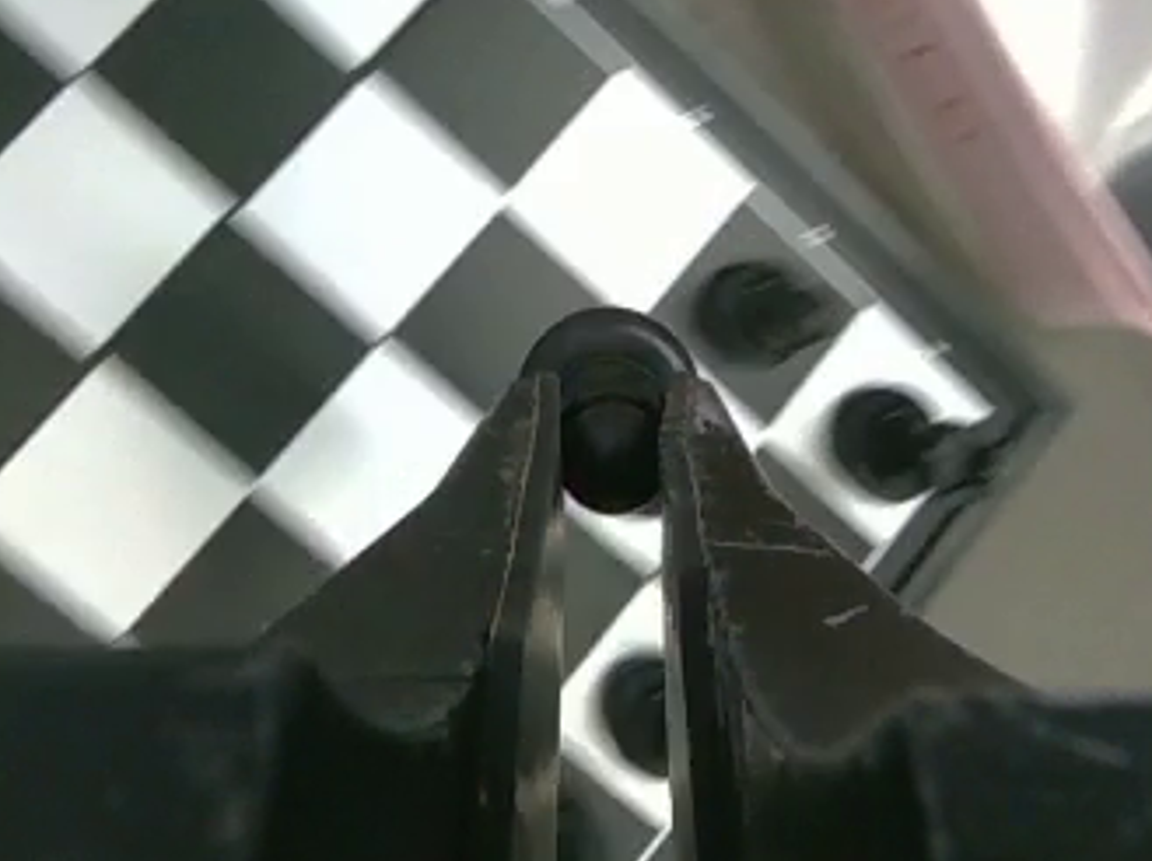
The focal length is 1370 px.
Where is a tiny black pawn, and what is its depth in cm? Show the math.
Position in the image: (632, 694)
Opposite edges: (630, 656), (636, 767)
Apparent span = √((636 − 630)² + (767 − 656)²) = 111 px
Physical span ≈ 2.1 cm
Depth = focal length × physical span / apparent span = 1370 × 2.1 / 111 = 25.9 cm
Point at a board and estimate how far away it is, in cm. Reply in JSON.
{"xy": [47, 131], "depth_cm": 24.3}
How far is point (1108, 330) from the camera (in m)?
0.32
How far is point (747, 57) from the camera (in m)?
0.30
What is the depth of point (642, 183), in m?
0.27
